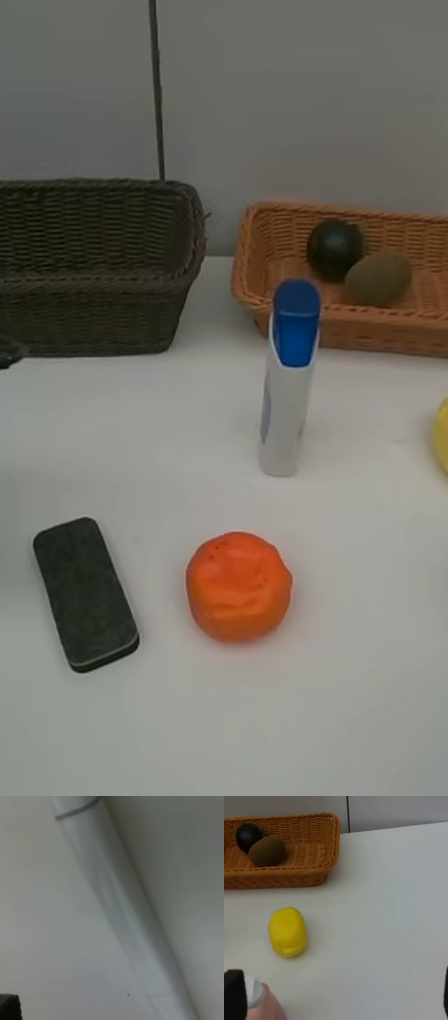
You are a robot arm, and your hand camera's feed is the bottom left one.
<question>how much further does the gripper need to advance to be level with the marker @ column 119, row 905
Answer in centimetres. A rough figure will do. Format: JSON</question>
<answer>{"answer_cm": 4}</answer>
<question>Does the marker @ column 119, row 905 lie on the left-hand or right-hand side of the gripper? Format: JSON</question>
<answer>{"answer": "left"}</answer>
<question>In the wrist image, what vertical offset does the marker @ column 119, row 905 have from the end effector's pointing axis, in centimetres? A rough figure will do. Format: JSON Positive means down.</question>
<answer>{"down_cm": -2}</answer>
